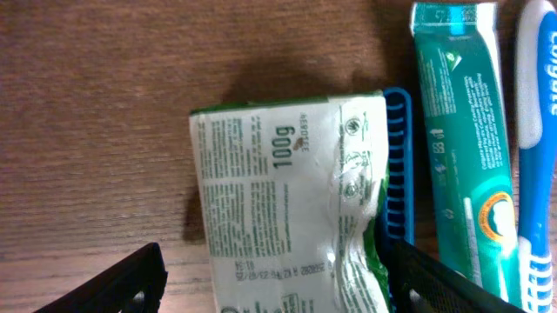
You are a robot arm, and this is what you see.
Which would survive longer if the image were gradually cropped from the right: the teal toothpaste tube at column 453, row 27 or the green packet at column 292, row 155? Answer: the green packet
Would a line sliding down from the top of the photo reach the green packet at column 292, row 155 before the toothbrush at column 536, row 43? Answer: no
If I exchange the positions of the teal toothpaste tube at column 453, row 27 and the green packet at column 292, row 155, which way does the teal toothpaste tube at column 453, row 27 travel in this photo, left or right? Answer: left
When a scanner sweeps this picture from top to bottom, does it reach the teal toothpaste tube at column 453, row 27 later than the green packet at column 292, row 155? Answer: no
